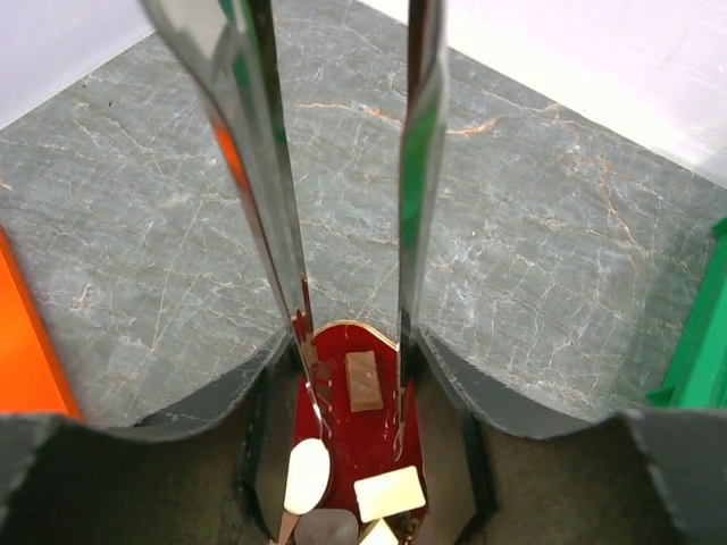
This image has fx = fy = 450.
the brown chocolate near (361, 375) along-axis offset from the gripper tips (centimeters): 5.1
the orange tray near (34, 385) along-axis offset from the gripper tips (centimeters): 5.4
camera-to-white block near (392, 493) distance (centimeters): 24.6
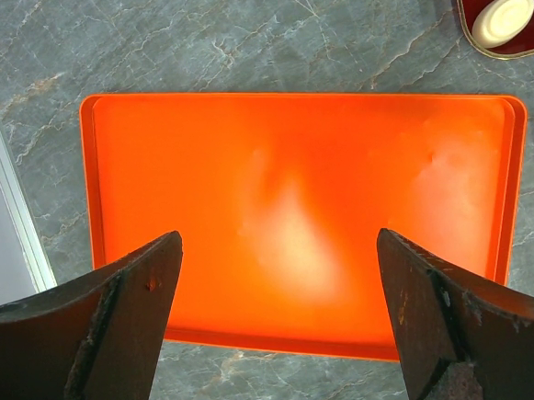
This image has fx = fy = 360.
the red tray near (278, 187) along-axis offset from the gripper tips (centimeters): 10.0
